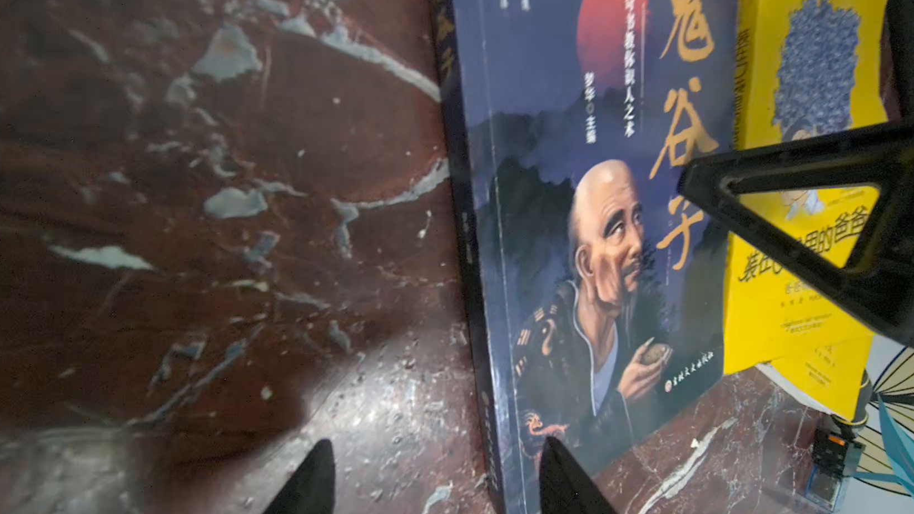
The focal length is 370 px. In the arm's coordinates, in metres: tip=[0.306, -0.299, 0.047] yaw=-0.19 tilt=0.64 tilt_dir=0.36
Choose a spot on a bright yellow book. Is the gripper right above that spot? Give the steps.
Bright yellow book: at (813, 8)
Going straight down, the gripper lands at: (388, 399)
Error right in the picture ≈ 0.243 m
Error up in the picture ≈ 0.150 m
Picture right, in the arm's axes = (cos(yaw), sin(yaw)) = (cos(-0.19), sin(-0.19)) = (0.982, -0.189)
Picture up, in the arm's axes = (-sin(yaw), cos(yaw)) = (0.189, 0.982)
Move = error right · picture right + error up · picture up = 0.243 · (0.982, -0.189) + 0.150 · (0.189, 0.982) = (0.267, 0.101) m
New position = tip + move = (0.306, -0.299) + (0.267, 0.101) = (0.573, -0.198) m
Length of the move = √(0.267² + 0.101²) = 0.285 m
Lined up (within 0.02 m)? 0.285 ≥ 0.02, so no
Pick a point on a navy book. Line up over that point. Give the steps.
Navy book: at (584, 3)
Going straight down, the gripper lands at: (388, 399)
Error right in the picture ≈ 0.062 m
Error up in the picture ≈ 0.116 m
Picture right, in the arm's axes = (cos(yaw), sin(yaw)) = (cos(-0.19), sin(-0.19)) = (0.982, -0.189)
Picture up, in the arm's axes = (-sin(yaw), cos(yaw)) = (0.189, 0.982)
Move = error right · picture right + error up · picture up = 0.062 · (0.982, -0.189) + 0.116 · (0.189, 0.982) = (0.083, 0.102) m
New position = tip + move = (0.306, -0.299) + (0.083, 0.102) = (0.389, -0.197) m
Length of the move = √(0.083² + 0.102²) = 0.132 m
Lined up to begin with (within 0.02 m)? 0.132 ≥ 0.02, so no
